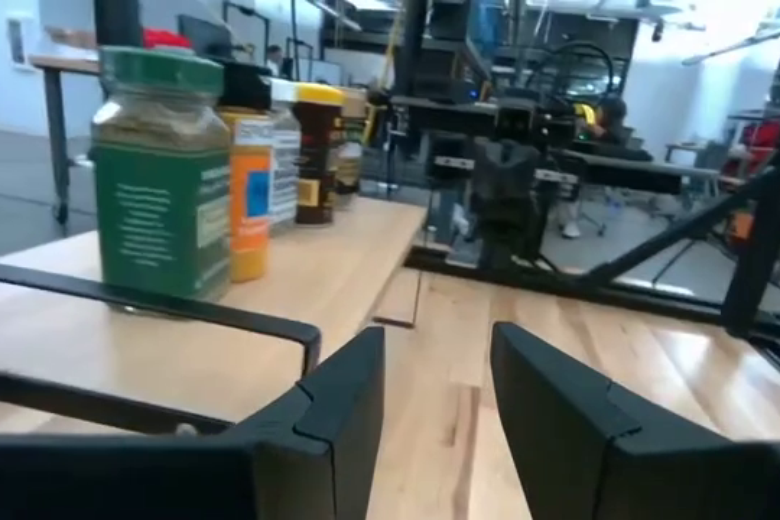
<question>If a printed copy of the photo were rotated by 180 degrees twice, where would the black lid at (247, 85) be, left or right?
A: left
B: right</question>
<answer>A: left</answer>
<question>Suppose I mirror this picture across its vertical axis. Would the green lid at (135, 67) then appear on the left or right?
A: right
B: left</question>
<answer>A: right</answer>
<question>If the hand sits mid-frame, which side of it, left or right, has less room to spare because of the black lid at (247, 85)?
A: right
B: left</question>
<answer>B: left</answer>
